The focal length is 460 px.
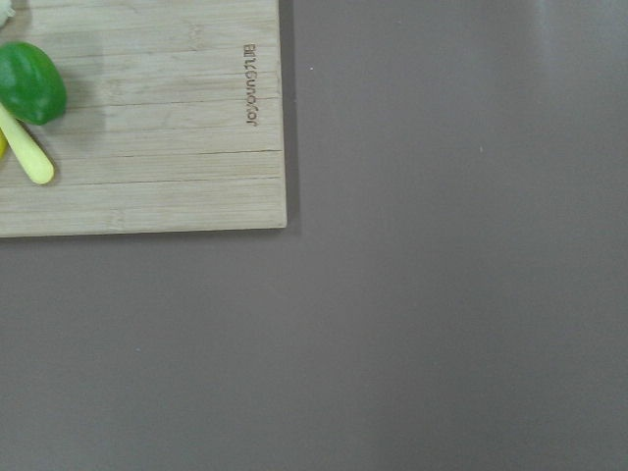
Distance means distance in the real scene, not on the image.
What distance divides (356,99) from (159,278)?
233 mm

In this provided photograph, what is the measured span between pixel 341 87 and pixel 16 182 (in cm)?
29.8

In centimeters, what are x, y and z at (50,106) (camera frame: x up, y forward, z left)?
(10.7, 37.1, 21.5)

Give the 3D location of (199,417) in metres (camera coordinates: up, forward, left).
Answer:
(-0.155, 0.394, 0.099)

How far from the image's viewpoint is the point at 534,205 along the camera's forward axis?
38.2 centimetres

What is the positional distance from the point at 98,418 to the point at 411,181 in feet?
1.123

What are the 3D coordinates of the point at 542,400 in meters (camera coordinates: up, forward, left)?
(-0.134, 0.375, -0.188)

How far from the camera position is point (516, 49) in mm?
389

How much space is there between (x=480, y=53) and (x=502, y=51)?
0.062 ft

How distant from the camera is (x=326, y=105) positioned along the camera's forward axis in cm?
39.8

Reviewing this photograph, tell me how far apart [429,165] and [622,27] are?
7.90 inches

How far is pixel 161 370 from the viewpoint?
0.398 m

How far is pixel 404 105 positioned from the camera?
0.393m

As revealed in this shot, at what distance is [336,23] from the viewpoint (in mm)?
400

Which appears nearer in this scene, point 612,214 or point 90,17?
point 612,214

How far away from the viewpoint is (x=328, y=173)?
39.5cm

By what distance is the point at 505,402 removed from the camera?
377 millimetres

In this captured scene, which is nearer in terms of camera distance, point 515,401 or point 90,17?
point 515,401

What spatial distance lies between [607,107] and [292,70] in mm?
269

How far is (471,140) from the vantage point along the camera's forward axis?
0.388 m
